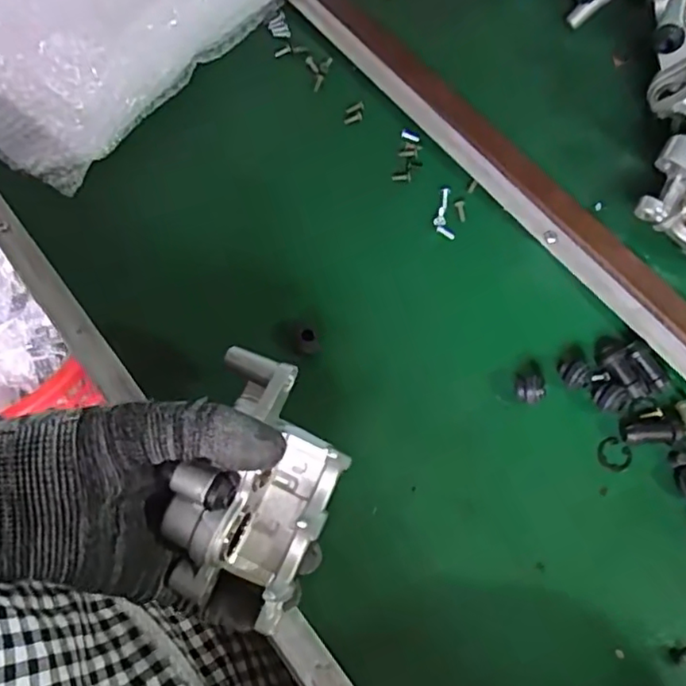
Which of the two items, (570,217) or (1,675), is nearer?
(1,675)

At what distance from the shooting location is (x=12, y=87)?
0.361 meters

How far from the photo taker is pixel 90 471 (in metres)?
0.227

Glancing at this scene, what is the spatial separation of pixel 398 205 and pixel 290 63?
14.3cm

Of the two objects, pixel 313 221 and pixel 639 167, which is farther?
pixel 639 167

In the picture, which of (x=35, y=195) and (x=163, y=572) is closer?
(x=163, y=572)

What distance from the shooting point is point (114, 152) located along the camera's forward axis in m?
0.407

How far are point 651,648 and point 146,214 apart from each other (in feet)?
1.224

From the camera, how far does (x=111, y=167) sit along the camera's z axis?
15.85 inches

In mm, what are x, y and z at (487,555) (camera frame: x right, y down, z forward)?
(77, 114, 326)

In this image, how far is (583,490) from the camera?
33.9 centimetres

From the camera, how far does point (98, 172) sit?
15.62 inches

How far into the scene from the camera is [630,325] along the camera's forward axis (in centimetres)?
37.1

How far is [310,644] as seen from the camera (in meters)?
0.303

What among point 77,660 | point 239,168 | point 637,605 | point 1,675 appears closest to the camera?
point 1,675

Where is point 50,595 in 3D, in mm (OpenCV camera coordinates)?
(-122, 105, 252)

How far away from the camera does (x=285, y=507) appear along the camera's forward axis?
28.8 centimetres

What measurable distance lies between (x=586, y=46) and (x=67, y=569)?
0.482 metres

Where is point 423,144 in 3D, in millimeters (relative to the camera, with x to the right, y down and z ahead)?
(55, -137, 417)

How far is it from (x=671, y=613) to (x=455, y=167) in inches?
11.51

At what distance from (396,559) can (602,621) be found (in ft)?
0.357

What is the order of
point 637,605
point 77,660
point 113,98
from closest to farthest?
point 77,660 < point 637,605 < point 113,98

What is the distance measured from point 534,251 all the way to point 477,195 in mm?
53
